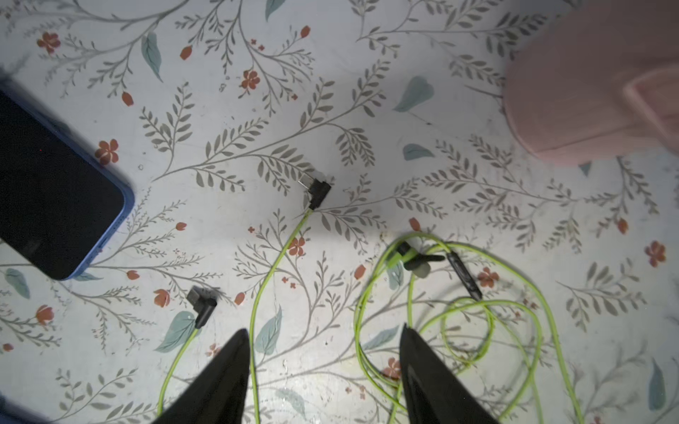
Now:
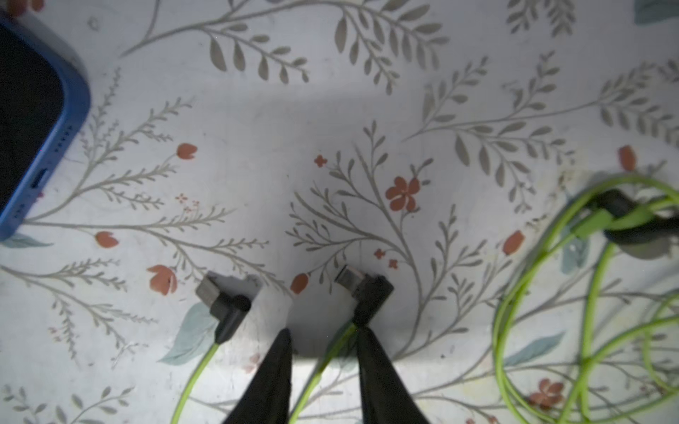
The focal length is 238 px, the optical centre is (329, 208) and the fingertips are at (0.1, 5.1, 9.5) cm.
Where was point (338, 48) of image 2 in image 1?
[259, 175]
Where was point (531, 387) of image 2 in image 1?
[384, 364]
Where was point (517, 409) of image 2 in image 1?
[374, 379]
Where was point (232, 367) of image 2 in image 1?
[198, 353]
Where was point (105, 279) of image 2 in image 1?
[129, 298]
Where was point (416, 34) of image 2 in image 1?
[297, 167]
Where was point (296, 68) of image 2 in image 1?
[238, 184]
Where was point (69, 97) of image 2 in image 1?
[125, 202]
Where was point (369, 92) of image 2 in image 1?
[275, 195]
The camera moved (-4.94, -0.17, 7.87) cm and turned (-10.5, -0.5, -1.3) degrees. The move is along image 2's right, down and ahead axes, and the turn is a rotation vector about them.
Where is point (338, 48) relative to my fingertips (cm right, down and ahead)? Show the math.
In image 1: (259, 175)
Lens distortion: small
With the camera's turn undone = (259, 175) rotated by (10.5, 0.5, 1.3) degrees = (260, 127)
Parallax in y = 127 − 48 = 79 px
Pixels from centre = 127 − 208 = -81 px
Depth = (focal length × move down − pixels from centre × move ahead) ÷ parallax = (238 × (-0.17) − (-81) × 7.87) ÷ 79 = (-40.46 − (-637.47)) ÷ 79 = 597.01 ÷ 79 = 7.6 cm
Right of the camera ≈ 0.3 cm
Down from the camera ≈ -4.7 cm
From the fingertips = (right, down, depth) − fingertips = (0.3, -4.7, 7.6) − (0.1, 5.1, 9.5) = (0.2, -9.8, -1.9) cm
Between the fingers? no
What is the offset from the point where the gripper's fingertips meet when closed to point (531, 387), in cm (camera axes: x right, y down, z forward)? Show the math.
In image 1: (384, 364)
Lens distortion: small
With the camera's turn undone = (384, 364) rotated by (10.5, 0.5, 1.3) degrees = (378, 309)
Parallax in x = 378 − 531 = -153 px
Pixels from centre = 378 − 329 = 49 px
Depth = (focal length × move right − pixels from centre × move ahead) ÷ parallax = (238 × (-4.94) − 49 × 7.87) ÷ (-153) = (-1175.72 − 385.63) ÷ (-153) = -1561.35 ÷ (-153) = 10.2 cm
Right of the camera ≈ 8.7 cm
Down from the camera ≈ 7.2 cm
From the fingertips = (right, down, depth) − fingertips = (8.7, 7.2, 10.2) − (0.1, 5.1, 9.5) = (8.6, 2.1, 0.7) cm
Between the fingers? no
